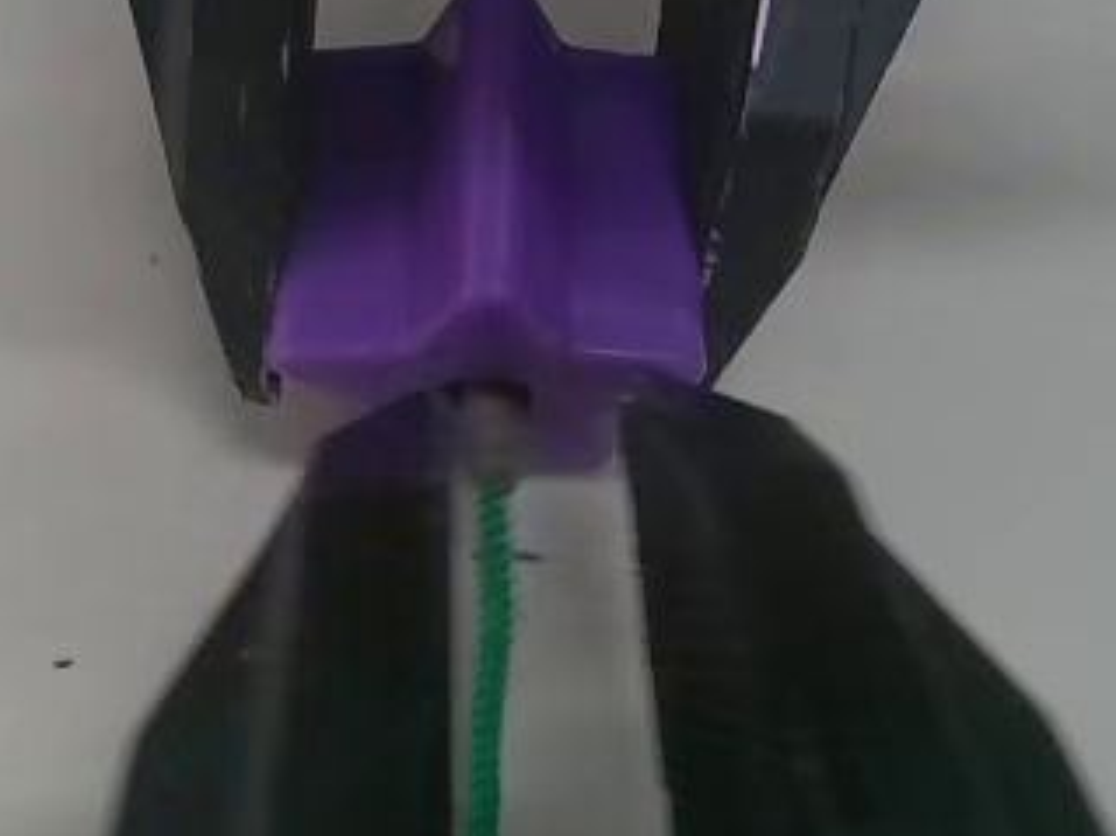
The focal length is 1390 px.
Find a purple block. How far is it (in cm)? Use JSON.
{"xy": [491, 218], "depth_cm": 9.7}
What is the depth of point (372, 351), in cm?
9.9
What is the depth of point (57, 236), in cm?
12.8
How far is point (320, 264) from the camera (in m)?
0.103
